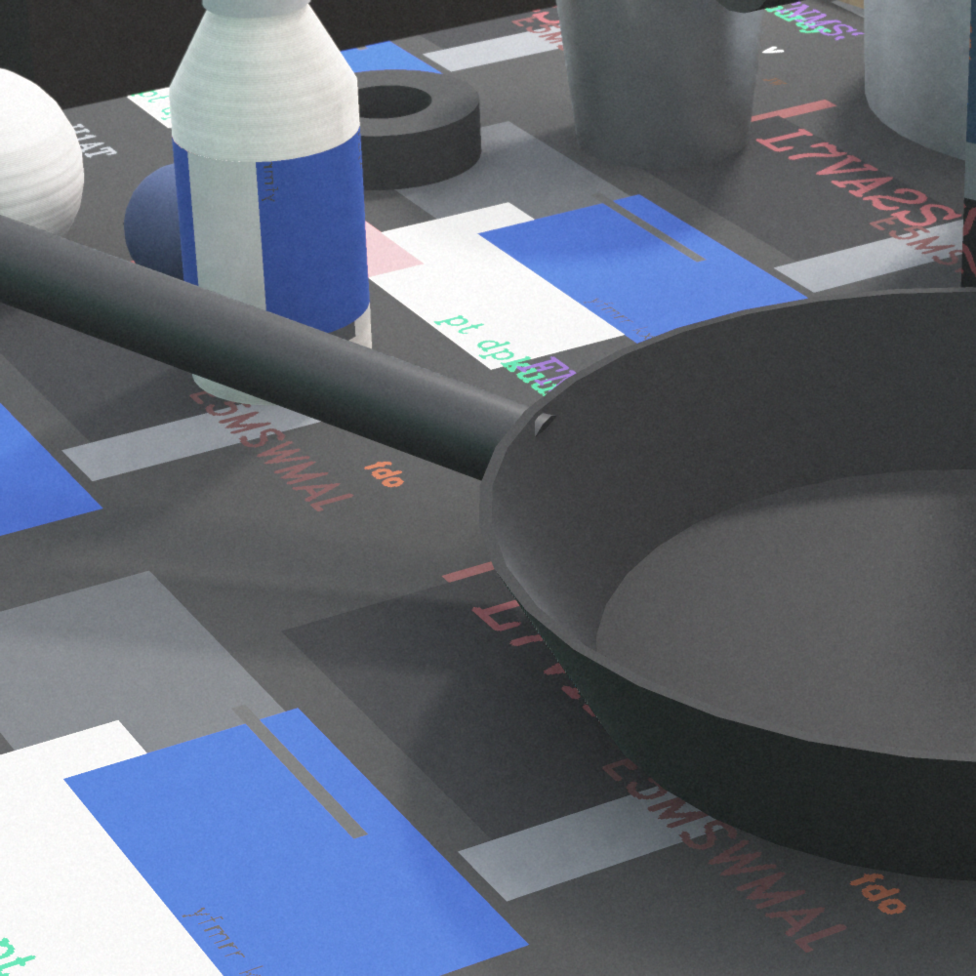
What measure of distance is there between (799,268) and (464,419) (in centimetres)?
21.8

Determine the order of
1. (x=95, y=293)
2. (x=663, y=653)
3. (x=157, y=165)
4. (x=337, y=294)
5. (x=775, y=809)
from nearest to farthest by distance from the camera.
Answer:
(x=775, y=809) < (x=663, y=653) < (x=95, y=293) < (x=337, y=294) < (x=157, y=165)

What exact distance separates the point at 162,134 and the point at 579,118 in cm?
14.7

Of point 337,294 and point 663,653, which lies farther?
point 337,294

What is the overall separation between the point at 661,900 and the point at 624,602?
0.407 ft

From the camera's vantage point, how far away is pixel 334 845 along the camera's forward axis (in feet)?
2.35

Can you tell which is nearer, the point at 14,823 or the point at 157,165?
the point at 14,823

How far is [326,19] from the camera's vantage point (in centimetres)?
258.7

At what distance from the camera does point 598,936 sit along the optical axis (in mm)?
682

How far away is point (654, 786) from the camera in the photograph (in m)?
0.73

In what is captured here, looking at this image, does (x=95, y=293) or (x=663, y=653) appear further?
(x=95, y=293)

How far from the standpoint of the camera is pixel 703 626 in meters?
0.79

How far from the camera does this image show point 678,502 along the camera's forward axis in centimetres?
83.5

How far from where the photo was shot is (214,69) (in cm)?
88.3

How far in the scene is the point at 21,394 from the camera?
36.64 inches

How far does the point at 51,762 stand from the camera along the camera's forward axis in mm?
751

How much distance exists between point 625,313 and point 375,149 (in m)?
0.13

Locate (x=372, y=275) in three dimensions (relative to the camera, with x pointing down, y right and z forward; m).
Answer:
(-0.066, -0.036, 0.999)

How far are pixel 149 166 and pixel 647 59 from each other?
0.17 meters

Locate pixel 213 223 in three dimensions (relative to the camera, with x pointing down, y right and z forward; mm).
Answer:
(-73, -76, 898)

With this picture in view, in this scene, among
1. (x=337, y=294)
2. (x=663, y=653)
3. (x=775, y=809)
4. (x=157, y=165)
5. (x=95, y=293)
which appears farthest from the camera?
(x=157, y=165)

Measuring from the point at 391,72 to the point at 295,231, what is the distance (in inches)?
8.81

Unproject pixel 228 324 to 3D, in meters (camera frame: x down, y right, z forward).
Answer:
(-0.042, -0.066, 0.827)
